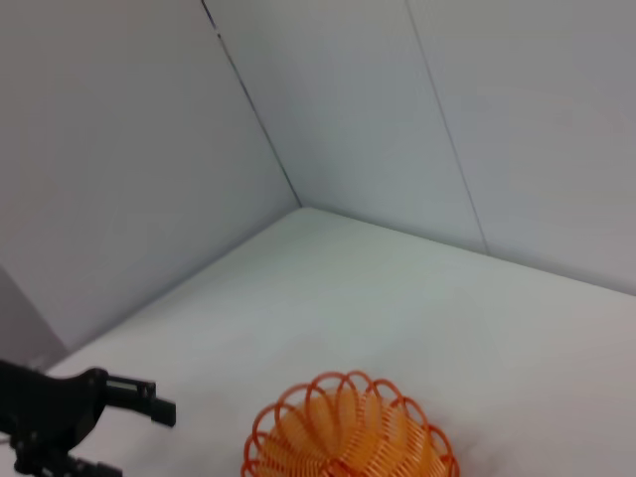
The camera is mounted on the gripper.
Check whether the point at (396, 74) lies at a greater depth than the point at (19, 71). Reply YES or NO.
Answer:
NO.
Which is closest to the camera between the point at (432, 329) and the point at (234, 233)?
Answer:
point at (432, 329)
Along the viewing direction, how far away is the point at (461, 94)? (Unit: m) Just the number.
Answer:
0.522
